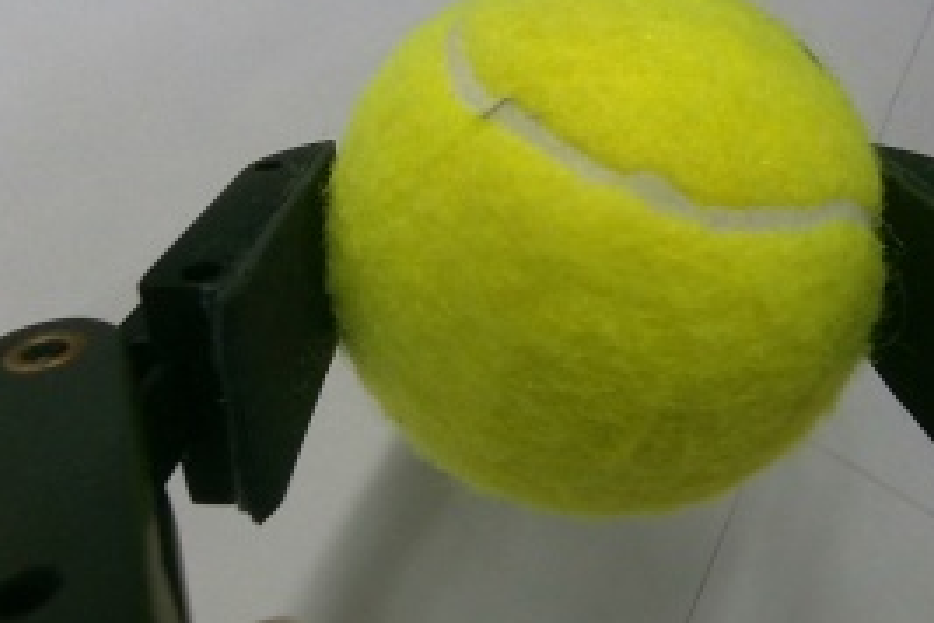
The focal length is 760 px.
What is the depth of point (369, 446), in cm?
14.8
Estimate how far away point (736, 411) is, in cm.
7.8
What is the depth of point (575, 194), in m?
0.075
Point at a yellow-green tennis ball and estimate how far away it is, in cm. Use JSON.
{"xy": [603, 190], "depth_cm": 7.5}
